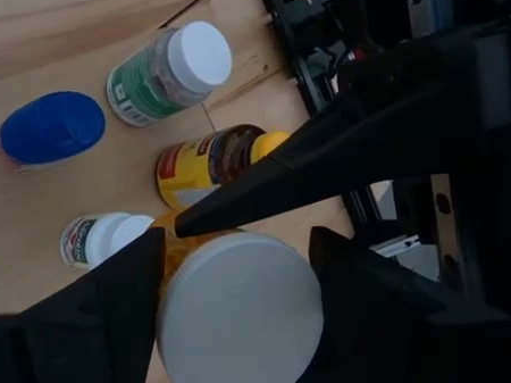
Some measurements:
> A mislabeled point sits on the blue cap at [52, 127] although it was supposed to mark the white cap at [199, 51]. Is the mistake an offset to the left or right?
left
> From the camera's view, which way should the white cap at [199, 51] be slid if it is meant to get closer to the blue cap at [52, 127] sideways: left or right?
left
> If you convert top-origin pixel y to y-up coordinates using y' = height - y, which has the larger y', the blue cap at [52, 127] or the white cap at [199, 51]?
the white cap
